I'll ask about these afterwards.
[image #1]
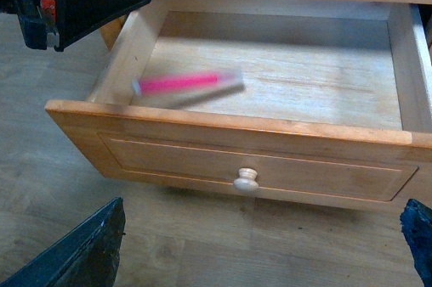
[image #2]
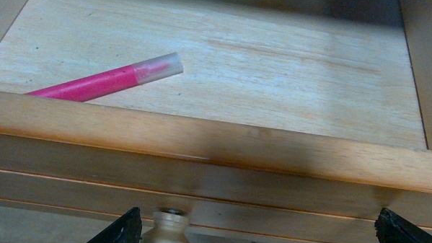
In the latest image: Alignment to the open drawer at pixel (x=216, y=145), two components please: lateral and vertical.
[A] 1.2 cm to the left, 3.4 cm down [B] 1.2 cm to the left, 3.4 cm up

B

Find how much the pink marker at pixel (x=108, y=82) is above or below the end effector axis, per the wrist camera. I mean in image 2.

1.3 cm up.

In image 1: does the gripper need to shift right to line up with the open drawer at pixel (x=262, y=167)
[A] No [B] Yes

B

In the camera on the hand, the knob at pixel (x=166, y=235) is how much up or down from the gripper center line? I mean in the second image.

1.7 cm down.

